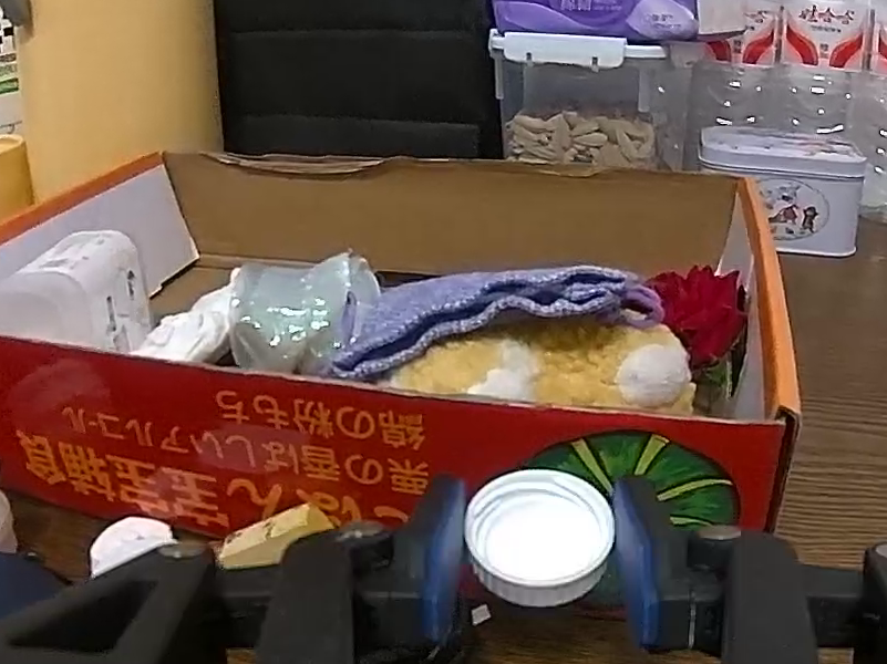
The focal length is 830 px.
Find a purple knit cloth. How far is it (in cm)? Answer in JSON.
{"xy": [416, 313], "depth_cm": 23.6}
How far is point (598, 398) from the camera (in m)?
0.238
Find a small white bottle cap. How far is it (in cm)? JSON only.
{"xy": [539, 533], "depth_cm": 12.5}
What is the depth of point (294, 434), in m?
0.209
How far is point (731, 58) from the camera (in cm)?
54.4
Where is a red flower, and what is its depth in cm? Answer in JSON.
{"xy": [705, 319], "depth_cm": 29.6}
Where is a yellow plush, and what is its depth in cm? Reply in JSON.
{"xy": [558, 363], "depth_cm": 23.9}
